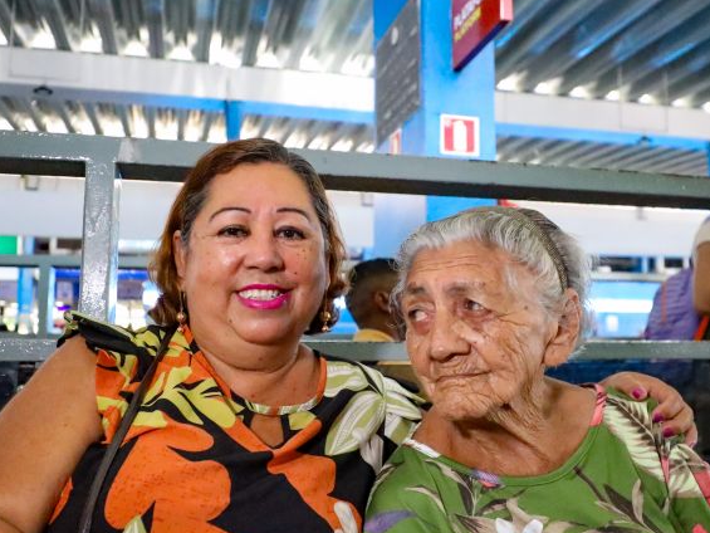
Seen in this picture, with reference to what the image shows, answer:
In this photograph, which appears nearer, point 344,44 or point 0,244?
point 344,44

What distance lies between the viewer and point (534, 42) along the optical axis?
6686mm

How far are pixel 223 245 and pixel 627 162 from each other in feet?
37.5

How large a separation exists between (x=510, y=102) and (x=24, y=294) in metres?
6.97

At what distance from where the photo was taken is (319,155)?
1.41 metres

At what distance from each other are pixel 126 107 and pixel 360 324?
661 cm

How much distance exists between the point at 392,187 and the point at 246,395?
539mm

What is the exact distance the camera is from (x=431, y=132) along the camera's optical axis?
13.1 ft

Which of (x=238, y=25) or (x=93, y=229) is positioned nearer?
(x=93, y=229)

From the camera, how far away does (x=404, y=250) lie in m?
1.37

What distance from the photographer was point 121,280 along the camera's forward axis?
21.1 feet

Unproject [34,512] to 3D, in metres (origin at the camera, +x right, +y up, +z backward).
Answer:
(-0.48, -0.37, -1.02)

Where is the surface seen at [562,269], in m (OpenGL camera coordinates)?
(0.40, -0.01, -1.32)

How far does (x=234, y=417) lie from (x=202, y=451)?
0.09m

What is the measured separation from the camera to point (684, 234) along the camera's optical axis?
9782 mm

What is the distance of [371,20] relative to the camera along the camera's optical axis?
20.7 ft

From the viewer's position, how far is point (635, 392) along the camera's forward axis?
1.40m

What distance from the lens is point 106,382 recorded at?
112 centimetres

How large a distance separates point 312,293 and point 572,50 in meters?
6.45

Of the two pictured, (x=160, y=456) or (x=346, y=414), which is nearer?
(x=160, y=456)

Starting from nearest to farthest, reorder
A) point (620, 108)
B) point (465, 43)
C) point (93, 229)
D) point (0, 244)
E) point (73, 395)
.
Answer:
point (73, 395) < point (93, 229) < point (465, 43) < point (620, 108) < point (0, 244)

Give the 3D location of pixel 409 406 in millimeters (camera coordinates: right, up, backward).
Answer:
(113, -293, -1434)

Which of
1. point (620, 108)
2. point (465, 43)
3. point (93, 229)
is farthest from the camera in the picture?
point (620, 108)
